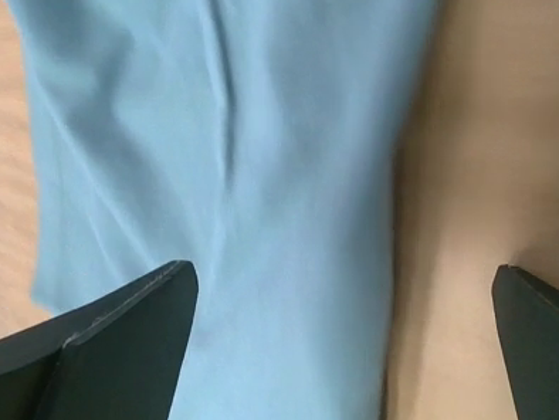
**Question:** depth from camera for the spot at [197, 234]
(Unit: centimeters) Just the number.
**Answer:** 23.8

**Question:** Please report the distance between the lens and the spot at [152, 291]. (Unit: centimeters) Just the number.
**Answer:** 12.2

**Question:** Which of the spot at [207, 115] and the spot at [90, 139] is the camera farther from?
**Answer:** spot at [90, 139]

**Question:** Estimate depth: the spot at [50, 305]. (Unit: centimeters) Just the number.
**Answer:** 36.5

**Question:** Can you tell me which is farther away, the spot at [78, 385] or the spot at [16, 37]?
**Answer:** spot at [16, 37]

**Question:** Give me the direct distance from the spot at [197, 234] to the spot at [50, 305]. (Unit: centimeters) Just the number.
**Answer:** 17.4

